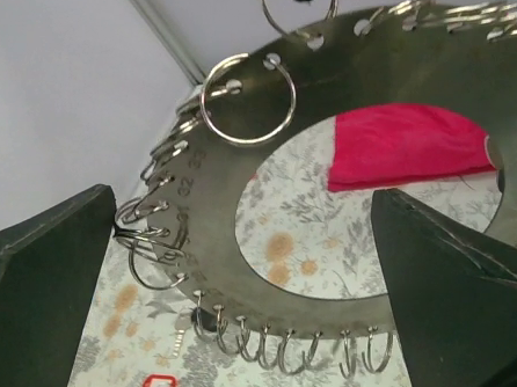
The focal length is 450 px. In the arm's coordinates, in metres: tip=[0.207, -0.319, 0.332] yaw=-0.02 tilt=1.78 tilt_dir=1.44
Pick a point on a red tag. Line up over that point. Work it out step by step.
Red tag: pixel (158, 385)
Going straight down, the gripper lands: below the picture
Error right in the picture ~ -0.283 m
Error up in the picture ~ 0.126 m
Picture right, in the arm's axes = (cos(yaw), sin(yaw)) = (cos(-0.02), sin(-0.02)) = (1.000, -0.020)
Picture up, in the arm's axes = (-sin(yaw), cos(yaw)) = (0.020, 1.000)
Move = error right * picture right + error up * picture up = -0.283 * (1.000, -0.020) + 0.126 * (0.020, 1.000) = (-0.280, 0.132) m
New position = tip + move = (0.207, -0.319) + (-0.280, 0.132) = (-0.073, -0.187) m
Distance to move = sqrt((-0.280)**2 + 0.132**2) = 0.310 m
Lined up before moving (within 0.02 m)? 0.310 >= 0.02, so no
